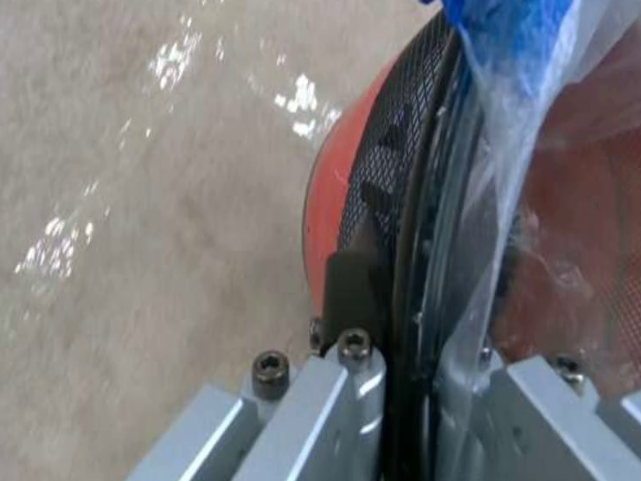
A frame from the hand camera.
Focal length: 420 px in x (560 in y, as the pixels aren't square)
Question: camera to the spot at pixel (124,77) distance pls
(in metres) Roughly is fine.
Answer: 0.45m

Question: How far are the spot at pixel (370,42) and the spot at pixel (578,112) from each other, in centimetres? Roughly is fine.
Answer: 32cm

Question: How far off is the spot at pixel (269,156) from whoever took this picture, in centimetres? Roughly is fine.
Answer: 46cm

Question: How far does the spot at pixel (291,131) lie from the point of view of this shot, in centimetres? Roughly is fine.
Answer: 46cm

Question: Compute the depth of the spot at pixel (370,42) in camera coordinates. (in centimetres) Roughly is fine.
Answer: 48cm

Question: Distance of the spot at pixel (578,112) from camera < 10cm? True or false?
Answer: false

